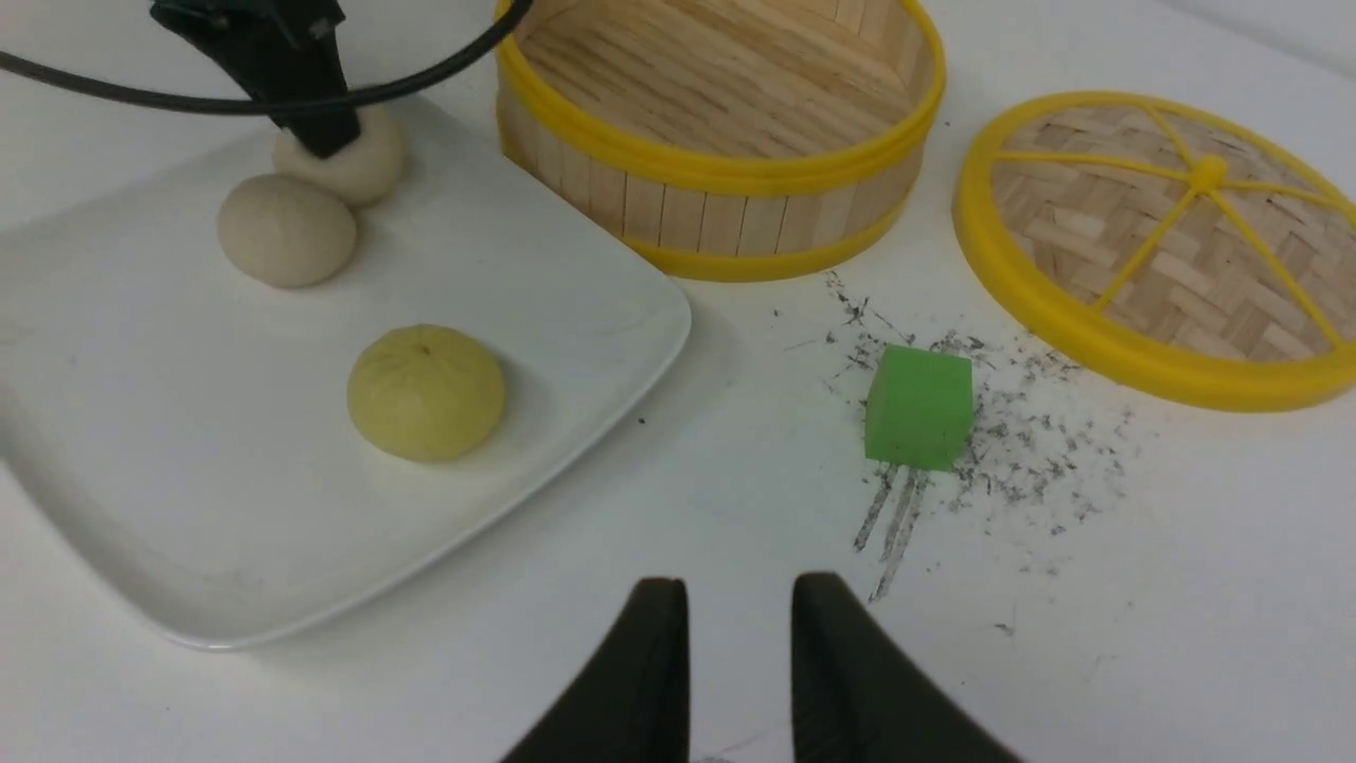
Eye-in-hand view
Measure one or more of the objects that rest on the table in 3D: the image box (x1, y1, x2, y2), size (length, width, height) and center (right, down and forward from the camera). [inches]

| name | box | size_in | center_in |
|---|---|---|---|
| green block | [866, 345, 975, 471] | [1.5, 1.3, 1.4] | [3.7, 0.5, 15.1] |

